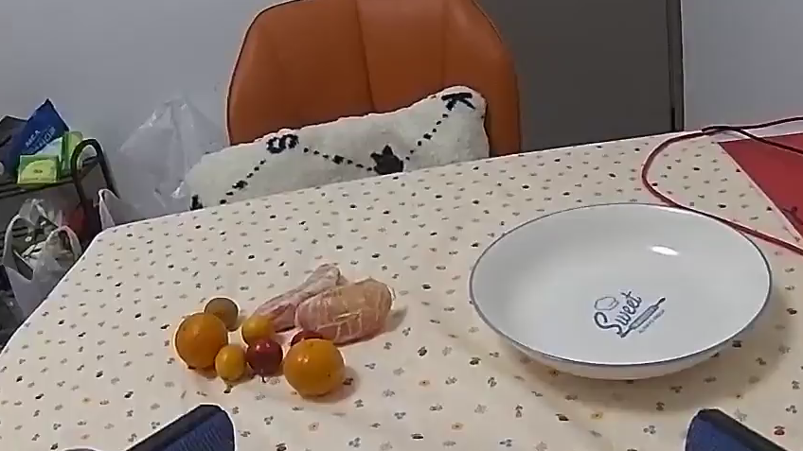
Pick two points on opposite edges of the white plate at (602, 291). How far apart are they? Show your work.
True size ~ 20.4 cm
Edges: (470, 291), (770, 291)
Size in pixels = 770 - 470 = 300 px
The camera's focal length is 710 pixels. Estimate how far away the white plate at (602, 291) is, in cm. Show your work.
Depth = focal length * true size / size in pixels = 710 * 20.4 / 300 = 48.3 cm
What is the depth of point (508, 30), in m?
2.055
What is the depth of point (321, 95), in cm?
115.0
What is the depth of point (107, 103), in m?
2.055
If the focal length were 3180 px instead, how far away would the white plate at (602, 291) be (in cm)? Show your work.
Depth = focal length * true size / size in pixels = 3180 * 20.4 / 300 = 216.2 cm
